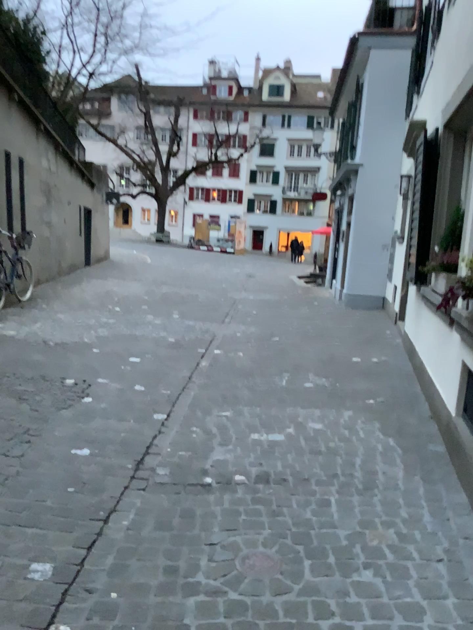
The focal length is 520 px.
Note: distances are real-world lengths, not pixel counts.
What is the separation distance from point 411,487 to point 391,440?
64 centimetres

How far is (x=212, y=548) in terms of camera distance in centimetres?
212

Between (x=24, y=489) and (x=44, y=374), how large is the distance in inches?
79.6

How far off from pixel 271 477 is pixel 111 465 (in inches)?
34.5

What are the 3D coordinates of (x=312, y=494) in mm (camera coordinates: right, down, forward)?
(382, 923, 2578)

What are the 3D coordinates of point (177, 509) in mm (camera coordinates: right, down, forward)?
(-271, 940, 2434)

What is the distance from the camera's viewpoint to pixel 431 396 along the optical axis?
4039 mm

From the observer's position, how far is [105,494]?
254cm

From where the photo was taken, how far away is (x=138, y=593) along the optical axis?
1852 millimetres

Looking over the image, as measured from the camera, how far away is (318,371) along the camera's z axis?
474cm

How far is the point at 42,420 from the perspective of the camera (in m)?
3.40

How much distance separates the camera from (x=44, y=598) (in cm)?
181

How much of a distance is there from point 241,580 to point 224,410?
1888 mm

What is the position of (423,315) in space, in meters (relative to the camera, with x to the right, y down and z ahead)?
(1.70, 0.06, 4.72)

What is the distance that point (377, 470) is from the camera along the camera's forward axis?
2854mm

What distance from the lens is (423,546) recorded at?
2.14 m

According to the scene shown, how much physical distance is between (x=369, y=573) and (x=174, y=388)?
2510 mm

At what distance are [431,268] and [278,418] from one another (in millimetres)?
1945
